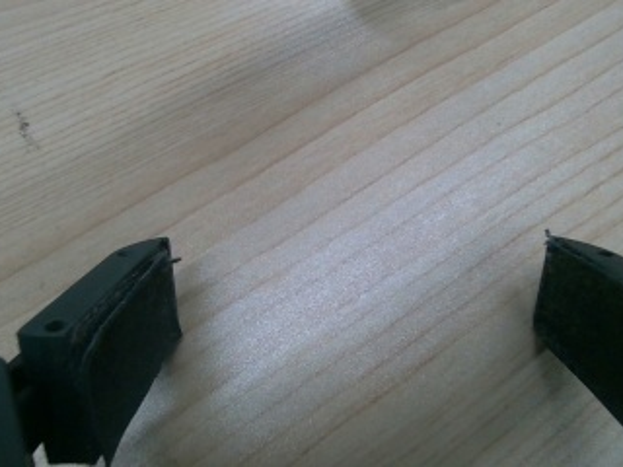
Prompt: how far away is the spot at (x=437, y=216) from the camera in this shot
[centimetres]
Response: 10.8 centimetres.

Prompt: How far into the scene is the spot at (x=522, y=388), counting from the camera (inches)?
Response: 3.7 inches.

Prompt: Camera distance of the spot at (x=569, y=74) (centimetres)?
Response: 12.6 centimetres.

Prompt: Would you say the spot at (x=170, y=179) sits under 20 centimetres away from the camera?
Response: Yes.

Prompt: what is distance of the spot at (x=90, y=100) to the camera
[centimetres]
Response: 12.2 centimetres.

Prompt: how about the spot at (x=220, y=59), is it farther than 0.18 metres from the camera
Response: No.

